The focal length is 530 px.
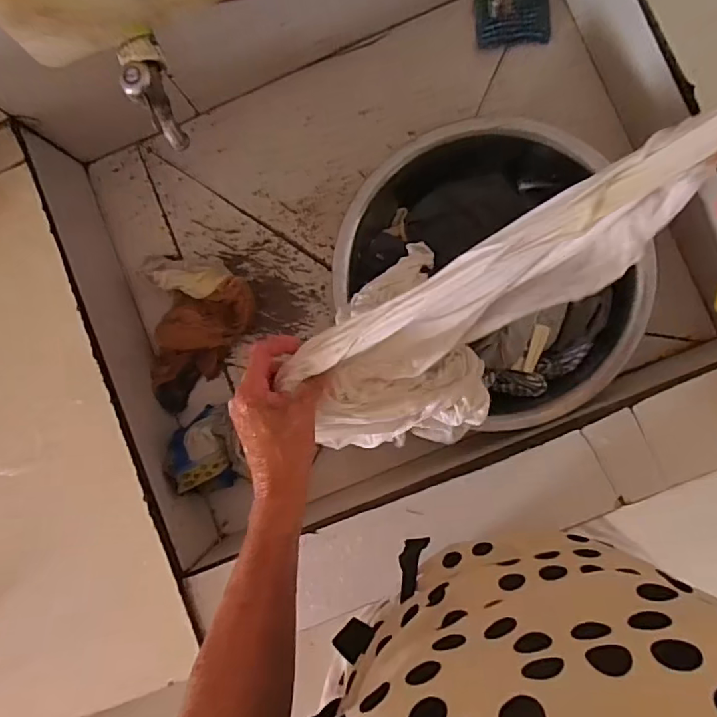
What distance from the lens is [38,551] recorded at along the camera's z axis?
812mm

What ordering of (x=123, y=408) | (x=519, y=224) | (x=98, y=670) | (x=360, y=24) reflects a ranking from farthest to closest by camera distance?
(x=98, y=670) > (x=360, y=24) > (x=123, y=408) > (x=519, y=224)

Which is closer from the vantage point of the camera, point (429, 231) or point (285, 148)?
point (429, 231)

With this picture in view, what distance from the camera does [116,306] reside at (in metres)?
0.671

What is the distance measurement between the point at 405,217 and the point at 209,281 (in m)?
0.263

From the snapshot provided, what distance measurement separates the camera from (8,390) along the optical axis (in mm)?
861

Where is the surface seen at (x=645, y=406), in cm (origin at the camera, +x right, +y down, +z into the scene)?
(28.9, 4.8, 53.0)

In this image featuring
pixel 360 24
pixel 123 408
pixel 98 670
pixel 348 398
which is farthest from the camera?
pixel 98 670

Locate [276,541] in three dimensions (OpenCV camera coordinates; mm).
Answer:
(-62, 137, 394)

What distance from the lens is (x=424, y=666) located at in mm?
232

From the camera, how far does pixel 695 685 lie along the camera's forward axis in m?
0.181

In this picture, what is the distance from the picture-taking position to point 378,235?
0.673 metres

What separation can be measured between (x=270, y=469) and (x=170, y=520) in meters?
0.264

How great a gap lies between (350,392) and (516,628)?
0.276 meters

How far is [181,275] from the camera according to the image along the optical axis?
669 mm

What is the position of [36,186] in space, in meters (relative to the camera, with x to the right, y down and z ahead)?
(-0.367, -0.196, 0.599)

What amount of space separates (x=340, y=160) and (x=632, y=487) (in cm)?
53.0

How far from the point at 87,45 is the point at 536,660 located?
570mm

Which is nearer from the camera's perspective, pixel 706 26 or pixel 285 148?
pixel 706 26

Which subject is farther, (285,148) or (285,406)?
(285,148)

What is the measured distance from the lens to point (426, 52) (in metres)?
0.697

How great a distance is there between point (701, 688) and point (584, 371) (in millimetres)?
460

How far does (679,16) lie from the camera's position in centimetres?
53.2
